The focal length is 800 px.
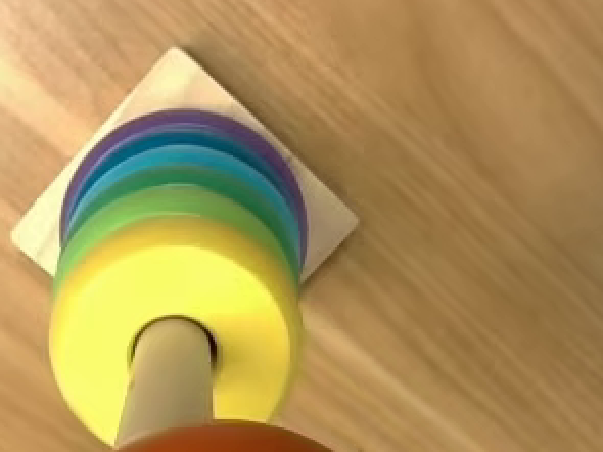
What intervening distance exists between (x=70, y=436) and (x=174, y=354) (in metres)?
0.18

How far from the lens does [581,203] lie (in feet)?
0.98

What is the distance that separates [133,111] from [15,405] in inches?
4.74

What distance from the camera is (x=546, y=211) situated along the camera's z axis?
29.9cm

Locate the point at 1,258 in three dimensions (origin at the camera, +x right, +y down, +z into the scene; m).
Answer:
(-0.107, 0.011, 0.273)

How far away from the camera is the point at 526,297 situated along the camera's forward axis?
304mm

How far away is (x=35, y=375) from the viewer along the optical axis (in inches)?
11.13

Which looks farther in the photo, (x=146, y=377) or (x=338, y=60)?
(x=338, y=60)

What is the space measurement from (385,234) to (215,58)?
86mm

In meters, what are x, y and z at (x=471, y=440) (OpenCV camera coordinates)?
(0.066, 0.085, 0.313)

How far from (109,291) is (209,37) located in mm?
145

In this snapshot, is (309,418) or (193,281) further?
(309,418)

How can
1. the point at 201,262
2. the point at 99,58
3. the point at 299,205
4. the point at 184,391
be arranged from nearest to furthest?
the point at 184,391 → the point at 201,262 → the point at 299,205 → the point at 99,58

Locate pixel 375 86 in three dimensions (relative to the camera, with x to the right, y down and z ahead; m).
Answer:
(0.024, -0.047, 0.282)

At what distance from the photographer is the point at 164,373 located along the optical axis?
12.9cm

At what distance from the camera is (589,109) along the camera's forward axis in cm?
29.4

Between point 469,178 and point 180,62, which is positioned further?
point 469,178

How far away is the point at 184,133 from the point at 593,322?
178 millimetres

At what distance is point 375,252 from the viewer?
0.29 m

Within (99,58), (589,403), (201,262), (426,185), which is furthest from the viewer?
(589,403)

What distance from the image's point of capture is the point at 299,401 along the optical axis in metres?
0.30

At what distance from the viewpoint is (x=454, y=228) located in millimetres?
295

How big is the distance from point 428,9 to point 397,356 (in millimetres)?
124
